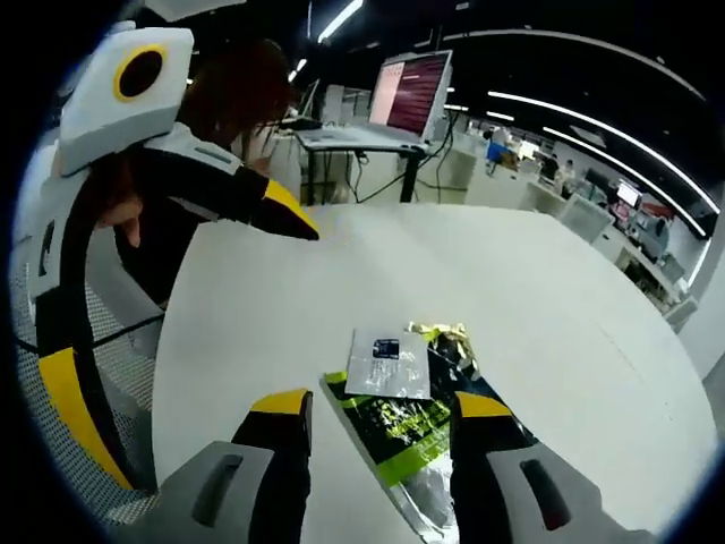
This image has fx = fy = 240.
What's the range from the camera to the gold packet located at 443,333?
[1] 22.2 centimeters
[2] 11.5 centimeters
[1]
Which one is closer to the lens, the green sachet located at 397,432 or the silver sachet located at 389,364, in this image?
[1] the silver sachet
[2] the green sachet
[2]
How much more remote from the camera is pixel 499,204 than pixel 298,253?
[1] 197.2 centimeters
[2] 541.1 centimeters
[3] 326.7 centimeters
[1]
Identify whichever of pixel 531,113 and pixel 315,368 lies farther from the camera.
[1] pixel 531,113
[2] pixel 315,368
[1]
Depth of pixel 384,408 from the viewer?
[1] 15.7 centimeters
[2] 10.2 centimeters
[1]
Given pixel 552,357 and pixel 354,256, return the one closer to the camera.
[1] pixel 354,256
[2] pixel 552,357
[2]
